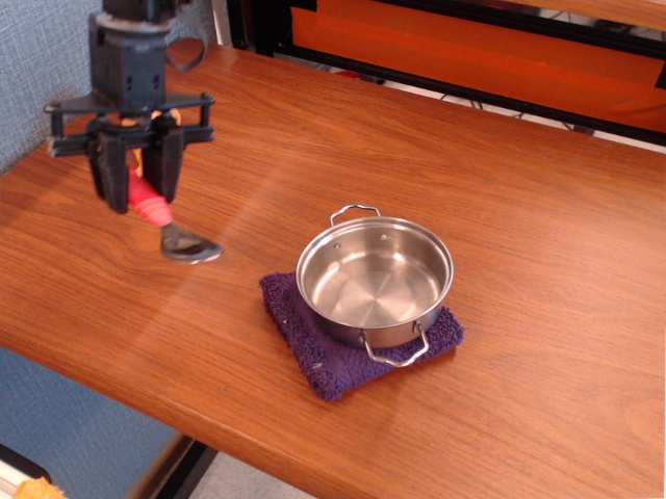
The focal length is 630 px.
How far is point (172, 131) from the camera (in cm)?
38.3
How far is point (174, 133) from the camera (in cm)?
38.3
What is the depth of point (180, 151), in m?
0.39
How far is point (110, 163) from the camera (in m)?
0.37
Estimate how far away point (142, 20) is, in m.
0.34
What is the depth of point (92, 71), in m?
0.38
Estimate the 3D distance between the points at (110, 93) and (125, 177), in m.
0.05
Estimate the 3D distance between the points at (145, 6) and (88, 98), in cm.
6.5
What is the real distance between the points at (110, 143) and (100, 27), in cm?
6.3
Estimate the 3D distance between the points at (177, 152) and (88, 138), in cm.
5.2
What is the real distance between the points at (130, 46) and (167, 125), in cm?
5.4
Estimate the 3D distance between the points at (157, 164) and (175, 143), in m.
0.02
